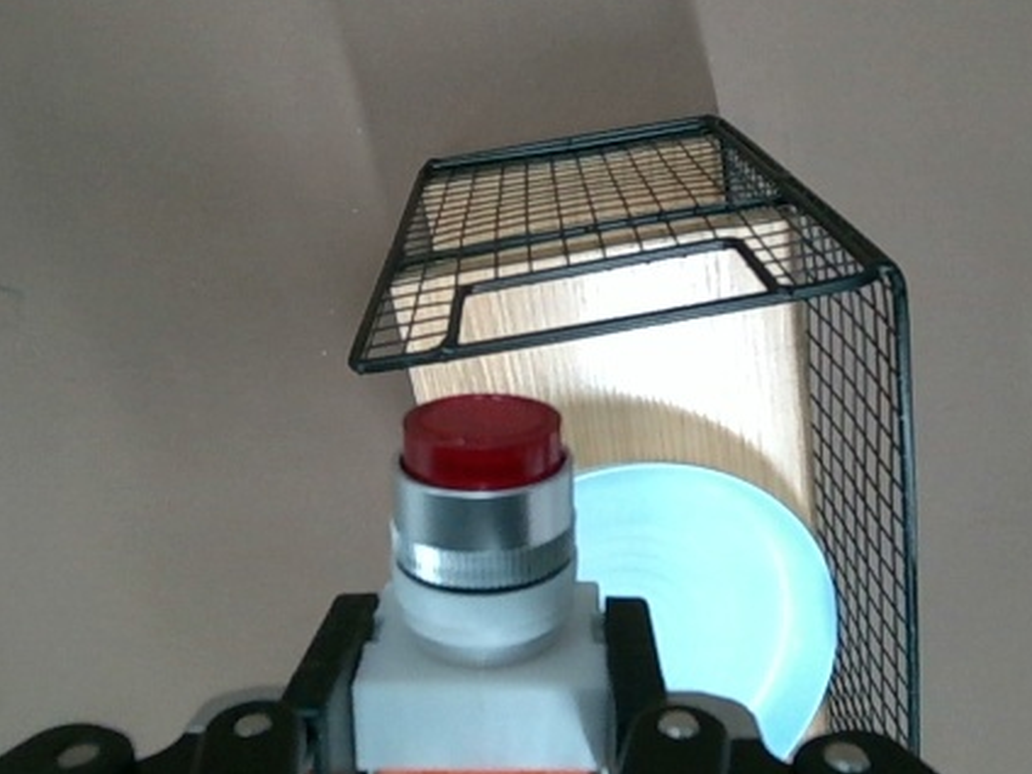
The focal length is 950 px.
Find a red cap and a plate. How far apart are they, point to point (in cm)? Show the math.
Red cap: at (473, 439), depth ≈ 13.4 cm
Plate: at (726, 565), depth ≈ 39.8 cm
Gap across the image ≈ 12.1 cm
Depth gap = 39.8 − 13.4 = 26.4 cm
Straight-line distance = √(gap across the image² + depth gap²) = √(12.1² + 26.4²) = 29.0 cm
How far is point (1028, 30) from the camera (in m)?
0.477
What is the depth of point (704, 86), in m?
0.483
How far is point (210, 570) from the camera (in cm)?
58.0
